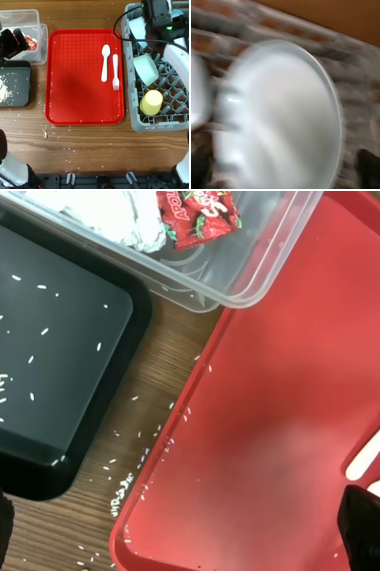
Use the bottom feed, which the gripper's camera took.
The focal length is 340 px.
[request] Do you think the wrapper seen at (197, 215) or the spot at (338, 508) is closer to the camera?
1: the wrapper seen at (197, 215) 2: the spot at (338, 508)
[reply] 1
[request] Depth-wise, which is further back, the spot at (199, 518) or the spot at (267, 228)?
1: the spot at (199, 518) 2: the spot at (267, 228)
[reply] 1
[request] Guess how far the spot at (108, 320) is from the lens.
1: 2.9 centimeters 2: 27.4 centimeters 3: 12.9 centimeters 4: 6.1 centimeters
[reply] 2
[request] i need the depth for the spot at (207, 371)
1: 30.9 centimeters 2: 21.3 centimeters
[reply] 1
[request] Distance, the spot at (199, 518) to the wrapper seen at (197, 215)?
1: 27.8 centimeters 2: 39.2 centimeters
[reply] 1
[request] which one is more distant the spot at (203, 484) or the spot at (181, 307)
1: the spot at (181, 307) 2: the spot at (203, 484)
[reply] 2
